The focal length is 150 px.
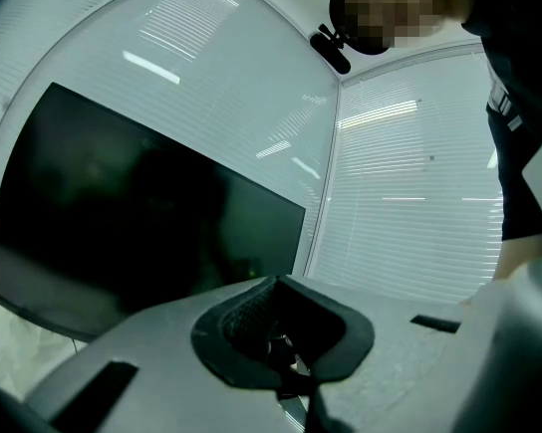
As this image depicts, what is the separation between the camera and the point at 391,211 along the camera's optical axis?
525 millimetres

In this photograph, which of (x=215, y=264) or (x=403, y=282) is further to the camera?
(x=403, y=282)

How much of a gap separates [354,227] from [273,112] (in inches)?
24.26

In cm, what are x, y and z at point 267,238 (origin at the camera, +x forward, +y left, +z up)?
(33.7, 0.8, -5.0)

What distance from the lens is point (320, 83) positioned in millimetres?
727

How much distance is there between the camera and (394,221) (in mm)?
508

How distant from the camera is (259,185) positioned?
1.035 ft

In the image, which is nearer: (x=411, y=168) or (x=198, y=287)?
(x=198, y=287)

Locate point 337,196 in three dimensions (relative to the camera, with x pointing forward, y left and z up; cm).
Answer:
(73.7, -34.5, 10.1)

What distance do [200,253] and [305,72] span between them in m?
1.036

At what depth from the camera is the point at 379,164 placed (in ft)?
1.958

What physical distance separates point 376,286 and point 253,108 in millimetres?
844

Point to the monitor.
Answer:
(133, 217)

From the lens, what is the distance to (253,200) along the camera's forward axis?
308 millimetres

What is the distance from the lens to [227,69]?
396 millimetres

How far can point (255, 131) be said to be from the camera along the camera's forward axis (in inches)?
19.77

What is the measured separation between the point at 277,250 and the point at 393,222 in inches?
19.84

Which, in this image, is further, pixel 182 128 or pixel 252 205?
pixel 182 128
